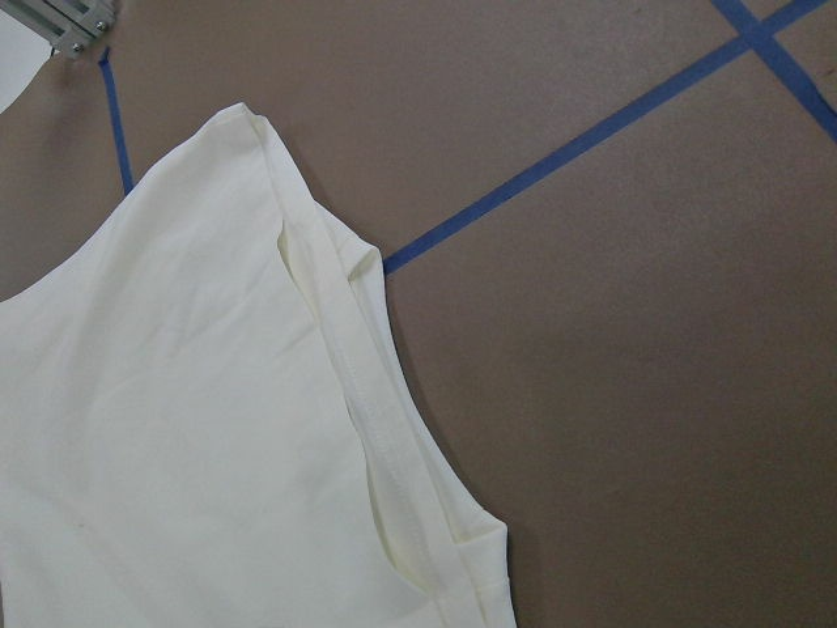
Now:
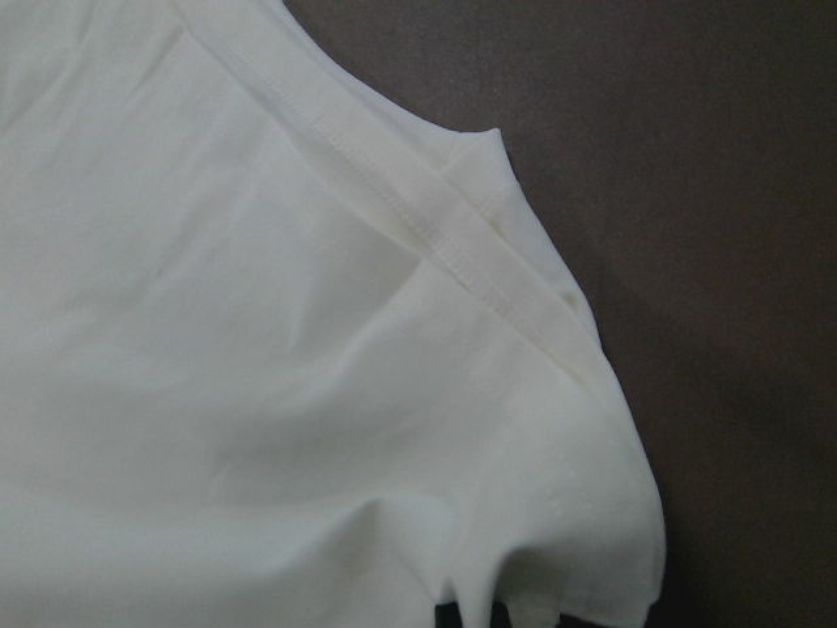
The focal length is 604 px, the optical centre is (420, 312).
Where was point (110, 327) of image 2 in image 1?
[226, 539]
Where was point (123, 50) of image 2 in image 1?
[278, 310]
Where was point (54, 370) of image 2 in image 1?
[187, 552]
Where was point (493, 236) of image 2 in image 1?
[480, 612]
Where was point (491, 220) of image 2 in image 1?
[481, 599]
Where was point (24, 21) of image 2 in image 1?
[217, 245]
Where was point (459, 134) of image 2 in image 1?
[481, 510]
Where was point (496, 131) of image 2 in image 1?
[503, 528]
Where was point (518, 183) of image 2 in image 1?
[509, 575]
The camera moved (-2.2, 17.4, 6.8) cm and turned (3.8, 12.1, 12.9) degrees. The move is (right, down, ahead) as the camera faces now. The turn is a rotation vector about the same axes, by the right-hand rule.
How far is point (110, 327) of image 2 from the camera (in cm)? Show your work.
In image 1: (226, 539)
Lens distortion: small
With the camera's turn undone = (226, 539) rotated by (-3.8, -12.1, -12.9) degrees = (135, 667)
Parallax in y = 667 − 327 = 340 px
Pixels from centre = 667 − 312 = 355 px
Depth = (focal length × move down − pixels from centre × move ahead) / parallax = (604 × 17.4 − 355 × 6.8) / 340 = (10509.6 − 2414) / 340 = 8095.6 / 340 = 23.8 cm
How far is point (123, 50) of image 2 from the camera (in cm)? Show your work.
In image 1: (278, 310)
Lens distortion: small
With the camera's turn undone = (278, 310) rotated by (-3.8, -12.1, -12.9) degrees = (143, 401)
Parallax in y = 401 − 50 = 351 px
Pixels from centre = 401 − 312 = 89 px
Depth = (focal length × move down − pixels from centre × move ahead) / parallax = (604 × 17.4 − 89 × 6.8) / 351 = (10509.6 − 605.2) / 351 = 9904.4 / 351 = 28.2 cm
